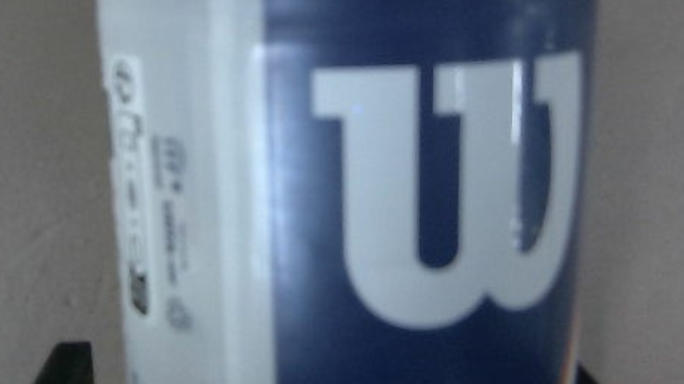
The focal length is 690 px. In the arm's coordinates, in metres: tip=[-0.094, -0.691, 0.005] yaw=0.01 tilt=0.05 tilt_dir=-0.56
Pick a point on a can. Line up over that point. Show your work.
Can: at (345, 35)
Where the gripper would land: (297, 345)
Gap right in the picture ≈ -0.002 m
Gap up in the picture ≈ 0.076 m
Picture right, in the arm's axes = (cos(yaw), sin(yaw)) = (cos(0.01), sin(0.01)) = (1.000, 0.010)
Picture up, in the arm's axes = (-sin(yaw), cos(yaw)) = (-0.010, 1.000)
Move = gap right · picture right + gap up · picture up = -0.002 · (1.000, 0.010) + 0.076 · (-0.010, 1.000) = (-0.003, 0.076) m
Target = tip + move = (-0.094, -0.691) + (-0.003, 0.076) = (-0.097, -0.615) m
Length of the move = √((-0.003)² + 0.076²) = 0.076 m
Lined up to begin with (within 0.02 m)? 0.076 ≥ 0.02, so no
